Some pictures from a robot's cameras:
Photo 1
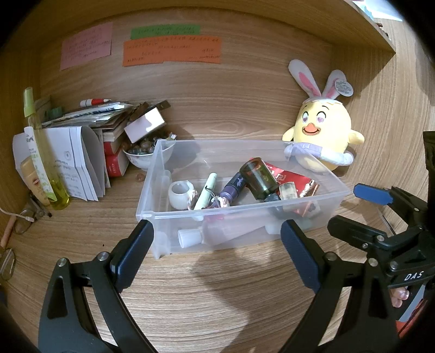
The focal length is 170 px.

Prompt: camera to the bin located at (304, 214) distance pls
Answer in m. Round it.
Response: 0.18 meters.

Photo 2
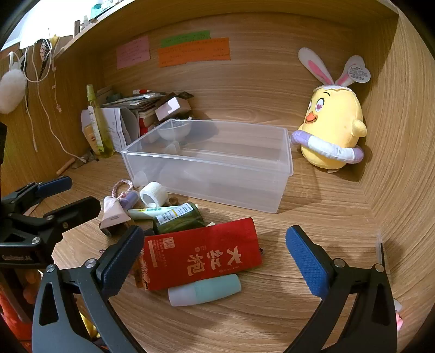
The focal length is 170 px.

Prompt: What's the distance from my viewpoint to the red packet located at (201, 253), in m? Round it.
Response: 0.15 meters.

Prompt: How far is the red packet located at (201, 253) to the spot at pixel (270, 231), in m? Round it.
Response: 0.10 meters.

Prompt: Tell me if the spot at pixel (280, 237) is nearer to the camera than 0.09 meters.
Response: No.

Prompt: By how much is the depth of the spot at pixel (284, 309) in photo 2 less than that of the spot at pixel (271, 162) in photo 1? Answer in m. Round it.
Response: 0.20 meters.

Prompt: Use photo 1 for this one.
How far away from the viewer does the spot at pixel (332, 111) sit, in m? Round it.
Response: 0.27 meters.

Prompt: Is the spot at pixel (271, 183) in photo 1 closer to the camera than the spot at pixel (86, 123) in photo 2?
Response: Yes.

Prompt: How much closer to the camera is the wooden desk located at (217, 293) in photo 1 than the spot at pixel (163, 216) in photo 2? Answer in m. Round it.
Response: 0.04 meters.

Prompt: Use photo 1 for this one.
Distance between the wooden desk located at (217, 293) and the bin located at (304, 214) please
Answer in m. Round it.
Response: 0.13 meters.

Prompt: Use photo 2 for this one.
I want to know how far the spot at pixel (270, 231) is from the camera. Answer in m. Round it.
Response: 0.20 meters.

